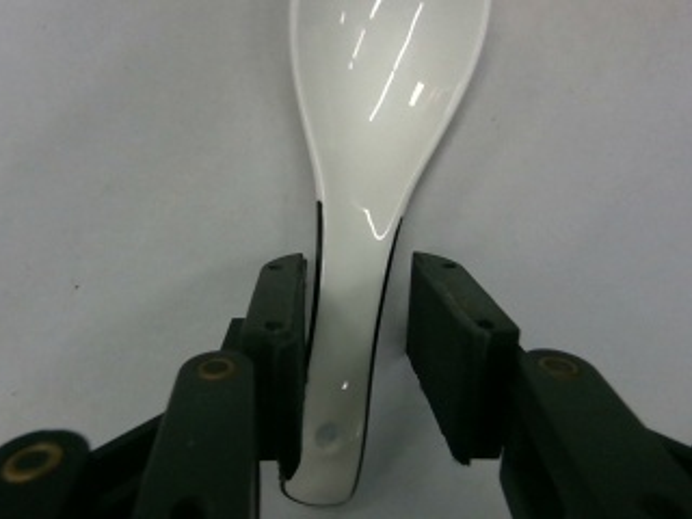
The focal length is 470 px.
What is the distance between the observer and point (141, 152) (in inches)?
4.33

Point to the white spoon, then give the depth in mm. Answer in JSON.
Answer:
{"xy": [370, 163], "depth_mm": 96}

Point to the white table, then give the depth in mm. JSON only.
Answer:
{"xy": [24, 163], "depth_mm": 108}

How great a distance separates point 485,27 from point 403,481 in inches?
4.23

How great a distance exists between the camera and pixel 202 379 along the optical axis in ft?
0.206

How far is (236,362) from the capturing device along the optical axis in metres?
0.067

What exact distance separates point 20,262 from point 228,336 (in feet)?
0.205

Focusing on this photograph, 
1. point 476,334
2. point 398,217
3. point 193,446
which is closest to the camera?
point 193,446

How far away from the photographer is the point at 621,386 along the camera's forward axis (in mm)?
118

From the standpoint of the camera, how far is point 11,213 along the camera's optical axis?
107 millimetres

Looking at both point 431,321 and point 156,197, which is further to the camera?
point 156,197

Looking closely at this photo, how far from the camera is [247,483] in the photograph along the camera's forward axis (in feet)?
0.155

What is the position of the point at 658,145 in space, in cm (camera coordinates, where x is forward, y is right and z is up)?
(12.1, 7.8, 2.8)

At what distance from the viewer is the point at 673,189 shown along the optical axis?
121 millimetres

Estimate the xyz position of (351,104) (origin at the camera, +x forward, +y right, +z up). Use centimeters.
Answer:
(9.5, 0.1, 3.1)

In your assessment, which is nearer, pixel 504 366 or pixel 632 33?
pixel 504 366

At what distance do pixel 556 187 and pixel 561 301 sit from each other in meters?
0.028

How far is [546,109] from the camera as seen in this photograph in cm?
11.9

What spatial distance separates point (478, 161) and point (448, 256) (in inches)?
0.97
